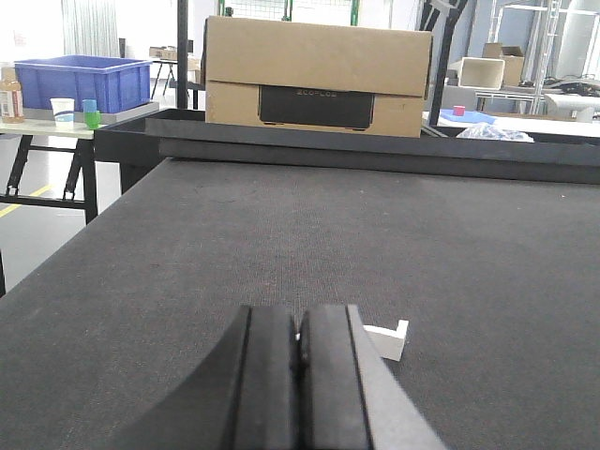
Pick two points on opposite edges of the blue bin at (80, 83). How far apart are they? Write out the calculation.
Actual size ≈ 45.7 cm
Opposite edges: (18, 80), (149, 87)
Apparent size = sqrt((149 - 18)^2 + (87 - 80)^2) = 131 px
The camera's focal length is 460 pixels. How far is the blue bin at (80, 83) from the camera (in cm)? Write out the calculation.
Distance from the camera = focal length * actual size / apparent size = 460 * 45.7 / 131 = 160.5 cm
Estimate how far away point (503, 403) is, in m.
0.340
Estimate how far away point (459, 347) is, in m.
0.402
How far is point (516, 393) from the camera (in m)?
0.351
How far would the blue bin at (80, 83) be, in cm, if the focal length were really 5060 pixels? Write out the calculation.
Distance from the camera = focal length * actual size / apparent size = 5060 * 45.7 / 131 = 1765.2 cm
